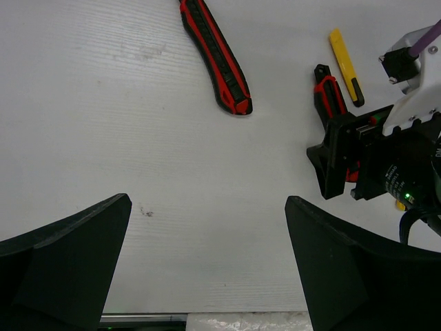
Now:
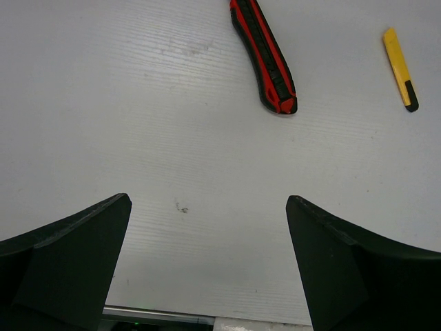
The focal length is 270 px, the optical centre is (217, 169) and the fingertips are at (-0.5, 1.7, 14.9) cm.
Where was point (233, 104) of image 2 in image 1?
[190, 107]
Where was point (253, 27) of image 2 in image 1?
[205, 31]
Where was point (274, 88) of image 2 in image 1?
[229, 90]
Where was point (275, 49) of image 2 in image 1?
[228, 52]
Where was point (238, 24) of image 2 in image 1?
[189, 28]
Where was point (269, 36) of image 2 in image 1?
[221, 39]
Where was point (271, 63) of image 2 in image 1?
[225, 66]
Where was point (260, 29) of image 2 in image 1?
[212, 32]
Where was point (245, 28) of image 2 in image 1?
[197, 32]
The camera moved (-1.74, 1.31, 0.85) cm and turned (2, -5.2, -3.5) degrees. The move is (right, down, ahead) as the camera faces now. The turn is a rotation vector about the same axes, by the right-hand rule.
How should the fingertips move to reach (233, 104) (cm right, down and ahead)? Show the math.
Same point in image 1: (190, 107)
Lens distortion: small
Corrected for the turn = (190, 107) rotated by (-2, 5.2, 3.5) degrees = (218, 116)
Shift in x = 218 − 233 = -15 px
Pixels from centre = 218 − 217 = 1 px
Depth = (focal length × move right − pixels from centre × move ahead) / shift = (270 × (-1.74) − 1 × 0.85) / (-15) = (-469.8 − 0.85) / (-15) = -470.65 / (-15) = 31.4 cm
Right of the camera = (x − centre x) × depth / focal length = (233 − 217) × 31.4 / 270 = 1.9 cm
Down from the camera = (y − centre y) × depth / focal length = (104 − 169) × 31.4 / 270 = -7.6 cm
From the fingertips = (right, down, depth) − fingertips = (1.9, -7.6, 31.4) − (-0.5, 1.7, 14.9) = (2.4, -9.3, 16.5) cm
Between the fingers? no
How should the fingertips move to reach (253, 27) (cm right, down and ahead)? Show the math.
Same point in image 1: (205, 31)
Lens distortion: small
Corrected for the turn = (205, 31) rotated by (-2, 5.2, 3.5) degrees = (238, 43)
Shift in y = 43 − 27 = 16 px
Pixels from centre = 43 − 169 = -126 px
Depth = (focal length × move down − pixels from centre × move ahead) / shift = (270 × 1.31 − (-126) × 0.85) / 16 = (353.7 − (-107.1)) / 16 = 460.8 / 16 = 28.8 cm
Right of the camera ≈ 3.9 cm
Down from the camera ≈ -15.3 cm
From the fingertips = (right, down, depth) − fingertips = (3.9, -15.3, 28.8) − (-0.5, 1.7, 14.9) = (4.4, -17.0, 13.9) cm
Between the fingers? no
